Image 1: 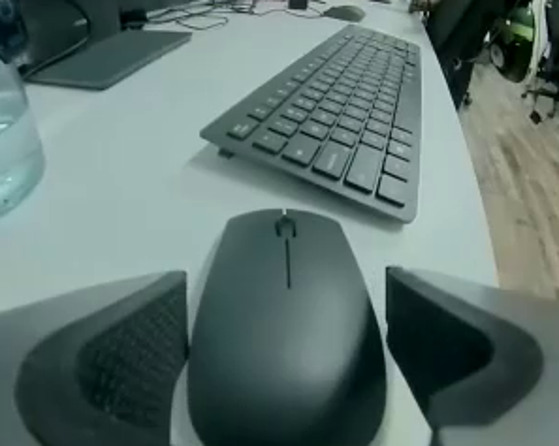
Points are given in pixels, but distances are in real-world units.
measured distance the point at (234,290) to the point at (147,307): 3.4 centimetres
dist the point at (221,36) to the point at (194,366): 46.2 centimetres
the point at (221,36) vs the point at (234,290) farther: the point at (221,36)
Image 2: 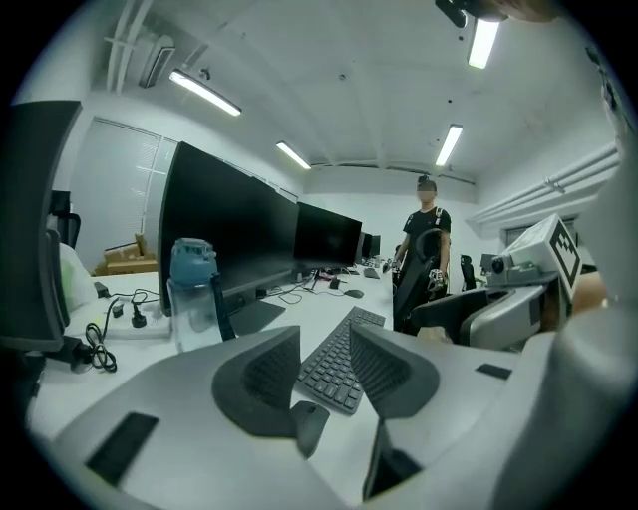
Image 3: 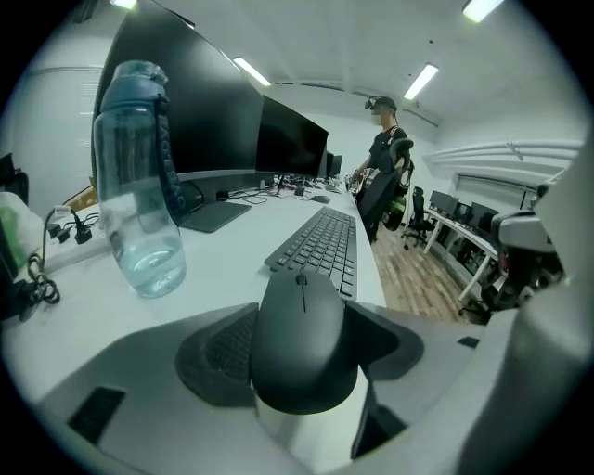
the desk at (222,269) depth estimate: 19.0 centimetres
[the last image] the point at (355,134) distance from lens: 307.2 centimetres
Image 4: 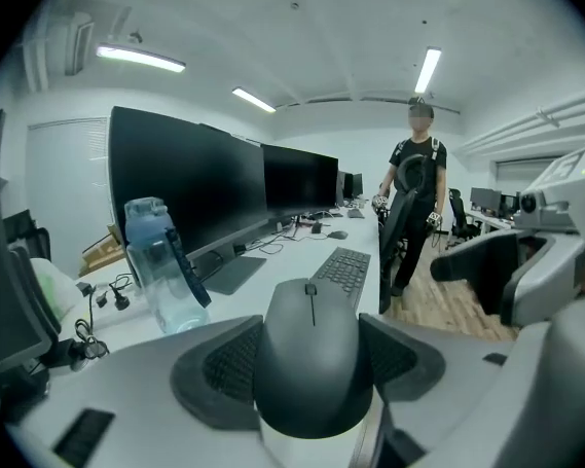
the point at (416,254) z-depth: 111.7 centimetres
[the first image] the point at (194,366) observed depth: 8.2 centimetres
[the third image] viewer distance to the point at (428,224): 217.7 centimetres
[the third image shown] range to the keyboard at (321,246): 25.7 centimetres
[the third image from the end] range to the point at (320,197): 434.4 centimetres
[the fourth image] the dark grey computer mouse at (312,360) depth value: 6.3 centimetres
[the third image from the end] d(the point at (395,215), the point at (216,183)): 412.3 centimetres
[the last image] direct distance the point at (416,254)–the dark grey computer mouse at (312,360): 151.9 centimetres
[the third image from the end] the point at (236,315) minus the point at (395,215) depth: -326.0 centimetres
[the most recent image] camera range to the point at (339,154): 353.7 centimetres
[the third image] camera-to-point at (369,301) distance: 17.9 centimetres
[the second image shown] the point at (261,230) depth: 44.9 centimetres
